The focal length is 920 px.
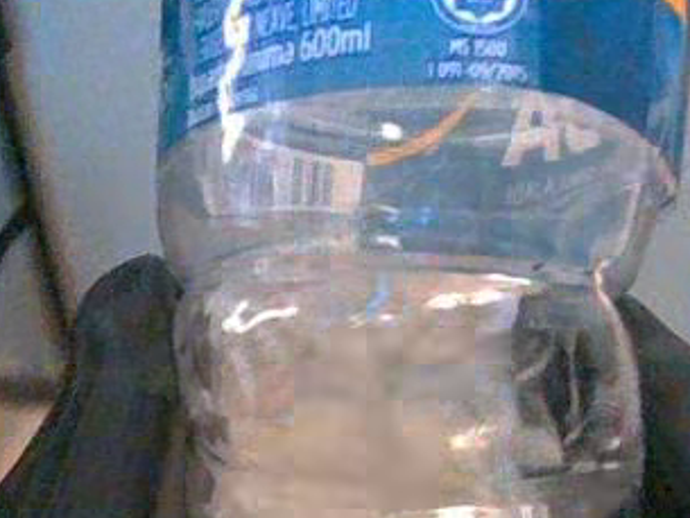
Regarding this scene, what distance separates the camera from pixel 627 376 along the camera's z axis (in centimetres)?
7.4

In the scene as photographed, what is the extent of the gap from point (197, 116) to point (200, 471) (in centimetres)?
2.9

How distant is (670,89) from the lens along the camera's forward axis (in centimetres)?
7.7

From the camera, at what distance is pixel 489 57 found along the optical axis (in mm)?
68

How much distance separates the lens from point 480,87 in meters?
0.07

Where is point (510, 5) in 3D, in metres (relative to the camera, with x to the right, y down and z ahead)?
(0.012, -0.019, 0.068)

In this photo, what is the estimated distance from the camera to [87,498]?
0.06 meters

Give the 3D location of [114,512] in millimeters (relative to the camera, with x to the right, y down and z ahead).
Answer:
(-15, 17, 60)

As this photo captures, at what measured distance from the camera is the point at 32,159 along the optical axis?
30.56 inches

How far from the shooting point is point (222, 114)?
0.07m

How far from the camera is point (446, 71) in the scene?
67 mm

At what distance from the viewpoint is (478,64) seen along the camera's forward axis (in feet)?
0.22

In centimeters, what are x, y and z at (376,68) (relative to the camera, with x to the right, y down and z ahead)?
(0.2, -1.4, 6.8)
